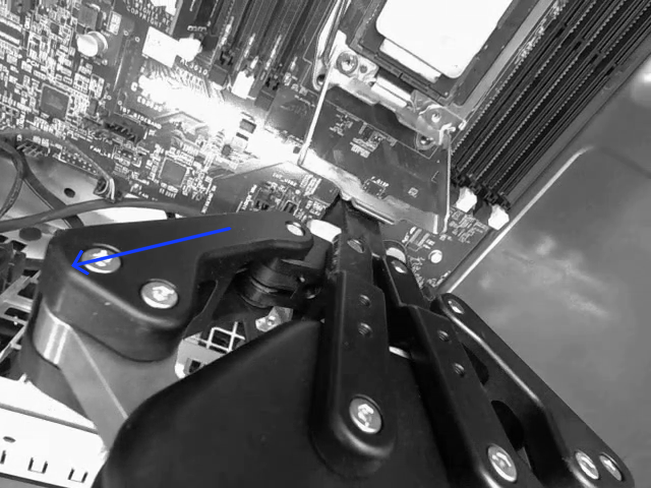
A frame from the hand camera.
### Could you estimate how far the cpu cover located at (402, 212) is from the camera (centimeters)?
15.5 centimetres

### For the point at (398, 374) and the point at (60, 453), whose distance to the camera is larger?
The point at (60, 453)

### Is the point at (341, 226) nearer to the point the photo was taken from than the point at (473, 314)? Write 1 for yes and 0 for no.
0

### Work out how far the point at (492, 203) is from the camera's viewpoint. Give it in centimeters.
19.9 centimetres

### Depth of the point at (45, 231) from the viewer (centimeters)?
23.6 centimetres

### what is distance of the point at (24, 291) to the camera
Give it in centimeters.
20.5 centimetres

